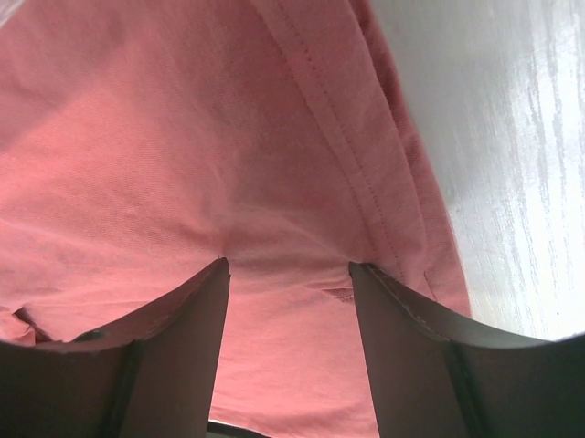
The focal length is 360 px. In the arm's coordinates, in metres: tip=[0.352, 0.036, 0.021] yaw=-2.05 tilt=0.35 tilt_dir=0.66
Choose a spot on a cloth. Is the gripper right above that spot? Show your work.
Cloth: pixel (288, 265)
Going straight down, the gripper lands at: (293, 256)
Offset right in the image ≈ -0.003 m
Offset up in the image ≈ -0.006 m
Image right, in the arm's axes = (cos(yaw), sin(yaw)) = (cos(-2.05), sin(-2.05)) = (-0.461, -0.887)
Image up, in the arm's axes = (-sin(yaw), cos(yaw)) = (0.887, -0.461)
Move = offset right * image right + offset up * image up = -0.003 * (-0.461, -0.887) + (-0.006) * (0.887, -0.461) = (-0.004, 0.005) m
Goal = tip + move = (0.352, 0.036) + (-0.004, 0.005) = (0.348, 0.041) m
Length of the move = sqrt((-0.004)^2 + 0.005^2) = 0.006 m
Lined up (within 0.02 m)? 0.006 < 0.02, so yes
